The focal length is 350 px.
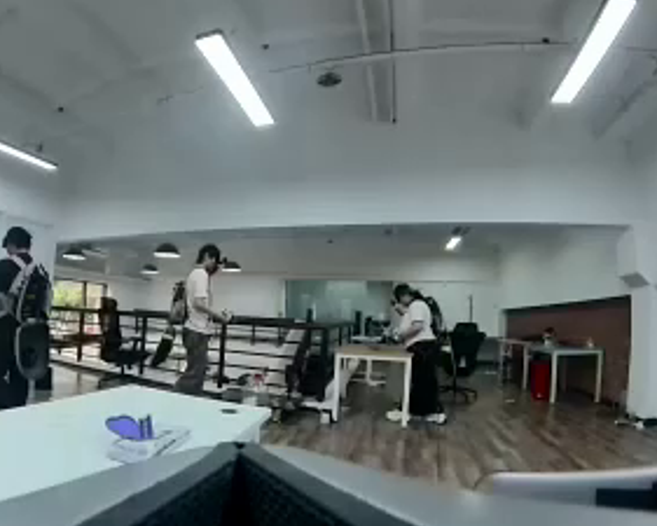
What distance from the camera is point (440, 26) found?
275.9 centimetres

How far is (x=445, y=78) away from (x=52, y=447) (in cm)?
415.4

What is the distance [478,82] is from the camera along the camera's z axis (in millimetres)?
3544

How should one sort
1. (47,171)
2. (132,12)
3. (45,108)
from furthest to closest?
(47,171), (45,108), (132,12)

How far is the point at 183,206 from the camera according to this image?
4253 mm

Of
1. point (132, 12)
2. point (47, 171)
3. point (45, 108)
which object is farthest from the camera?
point (47, 171)

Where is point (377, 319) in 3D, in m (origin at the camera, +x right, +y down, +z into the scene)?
(0.776, 0.865, 5.570)

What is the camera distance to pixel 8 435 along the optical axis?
0.515 meters

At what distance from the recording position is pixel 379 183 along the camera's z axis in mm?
3929

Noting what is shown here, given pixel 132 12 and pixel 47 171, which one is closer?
pixel 132 12

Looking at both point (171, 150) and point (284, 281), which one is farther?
point (284, 281)

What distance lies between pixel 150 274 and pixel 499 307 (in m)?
6.029

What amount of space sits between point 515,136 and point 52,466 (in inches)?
181.24

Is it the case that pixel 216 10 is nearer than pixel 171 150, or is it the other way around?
pixel 216 10

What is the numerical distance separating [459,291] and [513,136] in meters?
2.998

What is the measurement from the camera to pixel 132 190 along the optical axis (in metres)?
4.441

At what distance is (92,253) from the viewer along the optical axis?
16.714 feet

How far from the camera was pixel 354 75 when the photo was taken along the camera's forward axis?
348.8 cm

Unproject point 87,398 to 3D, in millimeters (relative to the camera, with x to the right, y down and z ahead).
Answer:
(-772, 456, 929)

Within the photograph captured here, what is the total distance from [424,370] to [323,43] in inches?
128.70

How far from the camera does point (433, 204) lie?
380.8 centimetres

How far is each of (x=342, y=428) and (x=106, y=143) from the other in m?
5.044

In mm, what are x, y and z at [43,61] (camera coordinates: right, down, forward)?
(-2943, -2305, 2738)
